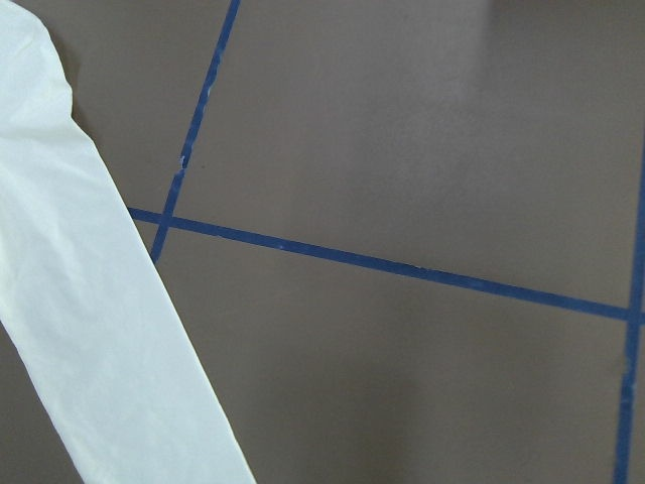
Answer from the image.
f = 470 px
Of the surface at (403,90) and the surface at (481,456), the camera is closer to the surface at (481,456).
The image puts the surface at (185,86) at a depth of 45.7 cm.
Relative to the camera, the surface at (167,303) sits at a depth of 40.9 cm.
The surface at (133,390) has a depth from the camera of 39.5 cm.
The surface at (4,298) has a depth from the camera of 42.8 cm.
